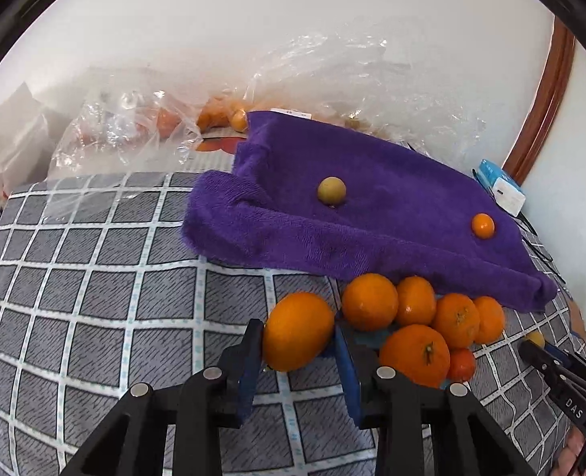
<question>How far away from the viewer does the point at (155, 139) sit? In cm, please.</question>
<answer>20.5 centimeters from the camera.</answer>
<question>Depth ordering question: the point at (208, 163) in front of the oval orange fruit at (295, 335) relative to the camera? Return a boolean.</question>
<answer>false</answer>
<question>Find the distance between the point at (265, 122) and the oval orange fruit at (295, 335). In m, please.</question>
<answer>Close to 0.241 meters.</answer>
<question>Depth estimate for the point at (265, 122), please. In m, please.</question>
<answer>Close to 0.261 meters.</answer>
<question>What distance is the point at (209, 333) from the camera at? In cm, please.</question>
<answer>Its depth is about 11.6 centimeters.</answer>
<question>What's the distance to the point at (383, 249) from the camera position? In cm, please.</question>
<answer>Around 14.6 centimeters.</answer>
